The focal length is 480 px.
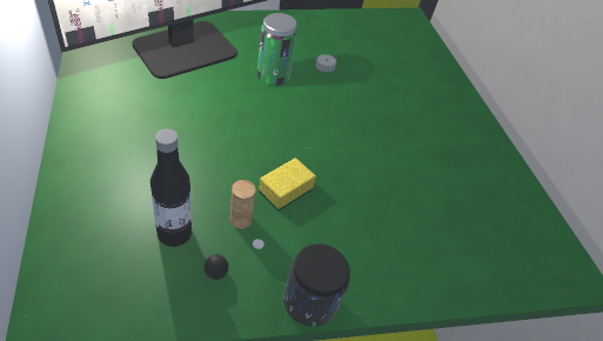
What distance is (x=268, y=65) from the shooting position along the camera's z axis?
1.07 metres

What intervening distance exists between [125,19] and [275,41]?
32.8cm

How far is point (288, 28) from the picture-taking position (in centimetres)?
101.4

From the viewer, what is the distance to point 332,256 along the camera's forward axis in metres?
0.70

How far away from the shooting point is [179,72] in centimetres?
108.7

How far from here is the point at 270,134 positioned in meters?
1.01

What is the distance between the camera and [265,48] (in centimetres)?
104.5

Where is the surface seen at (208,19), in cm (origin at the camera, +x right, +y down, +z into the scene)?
(-24.8, -40.1, 126.2)

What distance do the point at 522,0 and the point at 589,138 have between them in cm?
34.7

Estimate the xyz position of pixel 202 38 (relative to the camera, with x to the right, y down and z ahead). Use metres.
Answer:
(-0.247, -0.330, 1.185)

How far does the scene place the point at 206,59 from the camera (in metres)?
1.13

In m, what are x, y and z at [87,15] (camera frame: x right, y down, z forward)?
(-0.438, -0.318, 0.946)

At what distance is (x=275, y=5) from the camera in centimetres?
226.8

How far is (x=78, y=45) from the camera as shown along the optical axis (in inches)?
38.44
